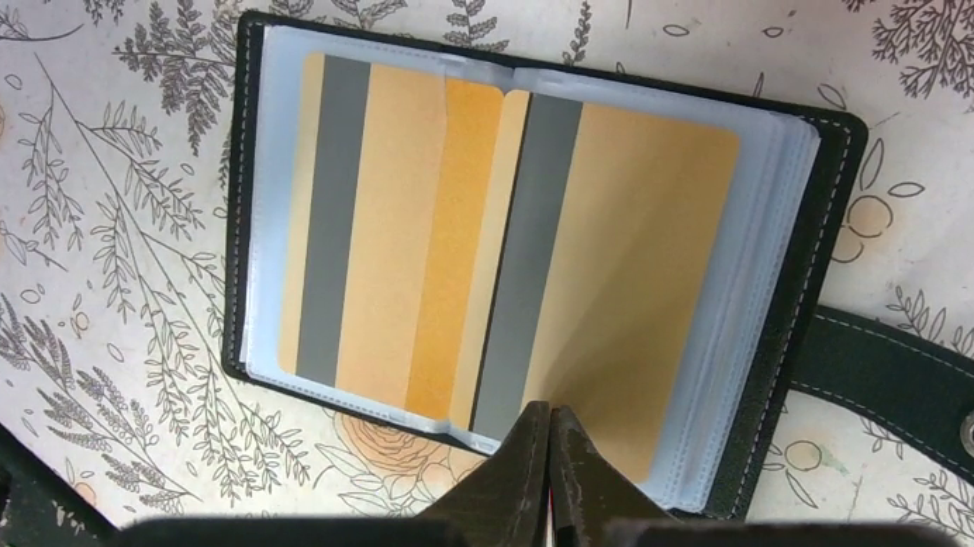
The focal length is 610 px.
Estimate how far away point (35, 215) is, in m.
0.203
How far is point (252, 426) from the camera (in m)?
0.195
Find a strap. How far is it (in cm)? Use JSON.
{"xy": [959, 411], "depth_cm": 11.4}
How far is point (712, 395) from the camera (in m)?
0.142
